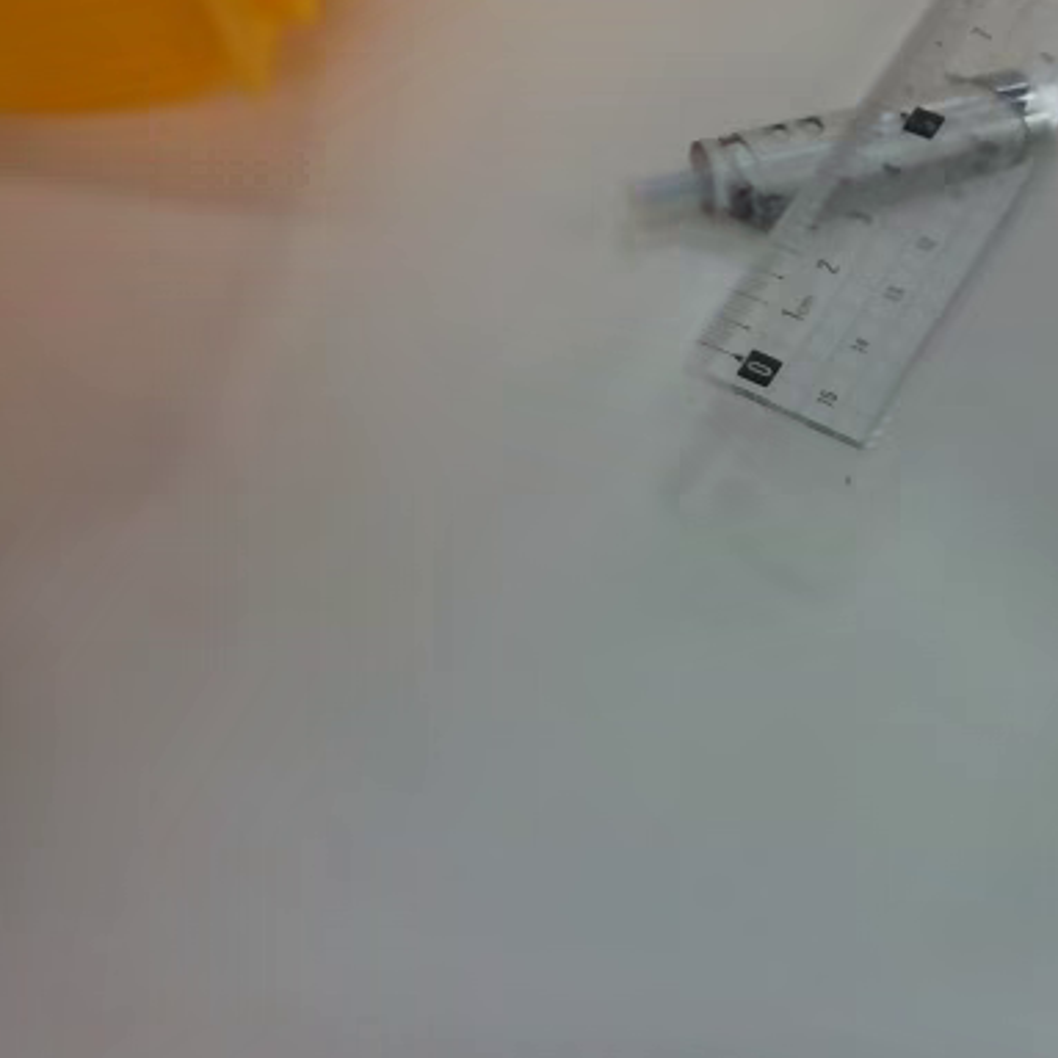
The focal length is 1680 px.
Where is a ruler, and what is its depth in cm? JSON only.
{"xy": [874, 252], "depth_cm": 25.5}
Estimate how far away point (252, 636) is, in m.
0.24
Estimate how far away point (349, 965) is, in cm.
22.8
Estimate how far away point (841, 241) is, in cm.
25.6
